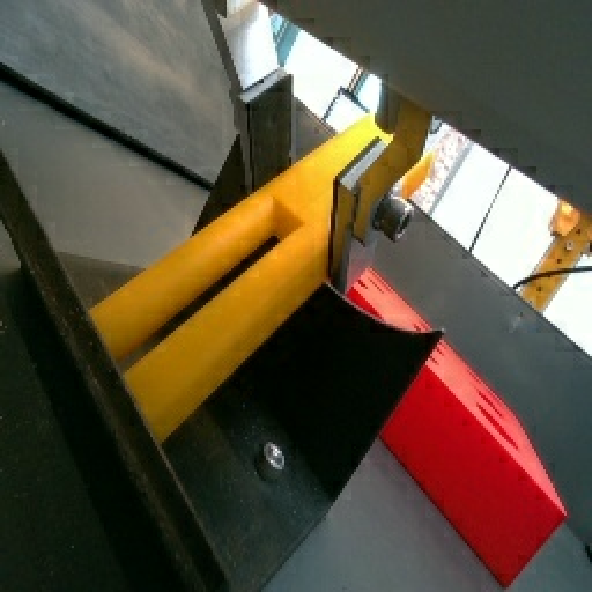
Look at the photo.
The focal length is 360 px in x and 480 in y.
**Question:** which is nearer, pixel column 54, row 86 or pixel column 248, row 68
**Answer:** Pixel column 248, row 68

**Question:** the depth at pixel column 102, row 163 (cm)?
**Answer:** 26.3cm

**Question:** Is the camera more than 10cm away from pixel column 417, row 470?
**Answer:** Yes

